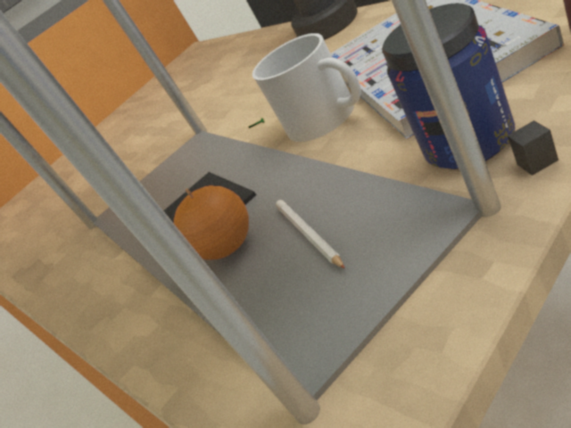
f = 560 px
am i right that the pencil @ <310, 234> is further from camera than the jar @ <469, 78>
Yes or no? Yes.
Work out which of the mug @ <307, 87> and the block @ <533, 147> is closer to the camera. The block.
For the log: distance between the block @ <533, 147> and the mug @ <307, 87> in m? 0.25 m.
